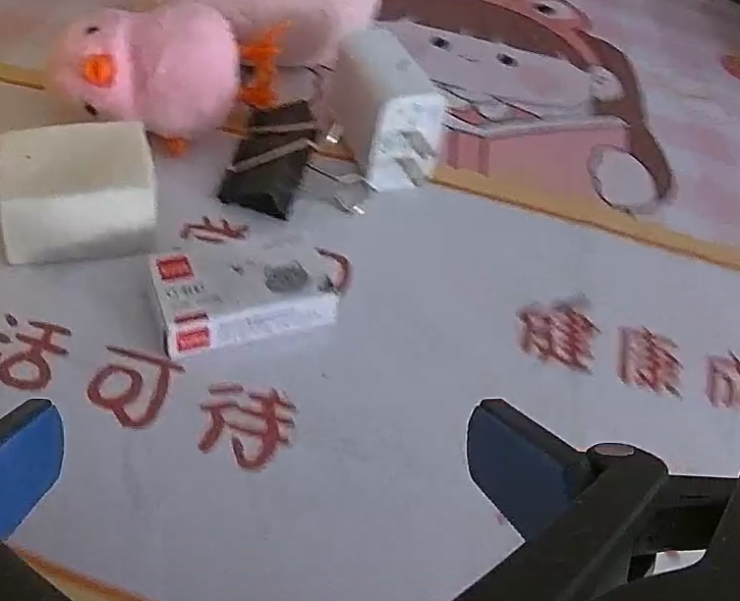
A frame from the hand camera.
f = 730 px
lens-to-spot at pixel (73, 224) distance ... 219 mm
the spot at pixel (28, 118) z distance from camera ... 277 mm
dist the spot at pixel (81, 268) to the spot at pixel (660, 396) ... 201 mm
which farther the spot at pixel (224, 471) or the spot at pixel (81, 268) ... the spot at pixel (81, 268)
the spot at pixel (295, 21) range from camera ... 289 mm
